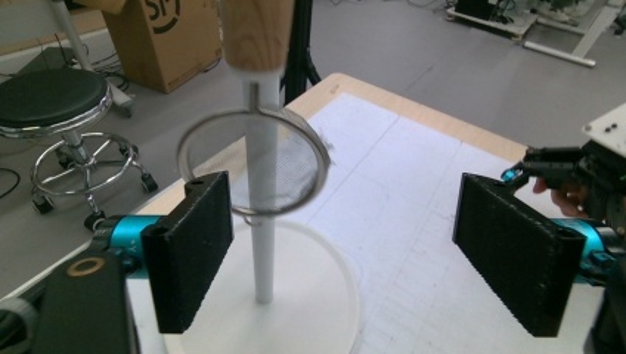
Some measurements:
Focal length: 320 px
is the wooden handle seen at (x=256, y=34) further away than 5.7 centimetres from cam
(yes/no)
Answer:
yes
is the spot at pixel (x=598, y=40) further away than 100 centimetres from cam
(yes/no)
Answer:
yes
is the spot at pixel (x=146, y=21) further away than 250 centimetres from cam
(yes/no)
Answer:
no
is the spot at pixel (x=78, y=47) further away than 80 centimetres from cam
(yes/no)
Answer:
yes
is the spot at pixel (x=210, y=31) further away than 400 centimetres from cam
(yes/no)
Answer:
no
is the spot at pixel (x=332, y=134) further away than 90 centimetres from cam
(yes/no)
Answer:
no
